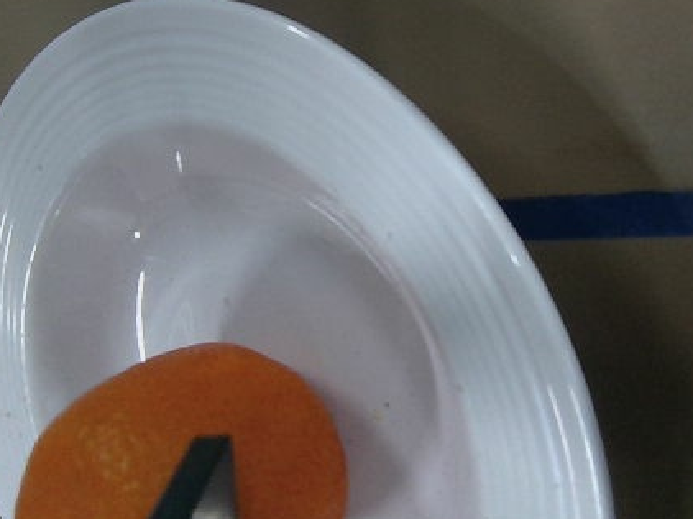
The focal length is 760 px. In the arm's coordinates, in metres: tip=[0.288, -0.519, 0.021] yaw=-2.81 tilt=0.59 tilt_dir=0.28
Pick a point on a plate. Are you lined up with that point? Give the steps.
Plate: at (196, 173)
Spot straight below the gripper: (461, 447)
Gap right in the image ≈ -0.083 m
Gap up in the image ≈ 0.055 m
Image right, in the arm's axes = (cos(yaw), sin(yaw)) = (cos(-2.81), sin(-2.81)) = (-0.946, -0.326)
Image up, in the arm's axes = (-sin(yaw), cos(yaw)) = (0.326, -0.946)
Move = gap right × image right + gap up × image up = -0.083 × (-0.946, -0.326) + 0.055 × (0.326, -0.946) = (0.096, -0.025) m
Target = tip + move = (0.288, -0.519) + (0.096, -0.025) = (0.384, -0.544) m
Distance to move = √(0.096² + (-0.025)²) = 0.099 m
Lined up (within 0.02 m)? 0.099 ≥ 0.02, so no
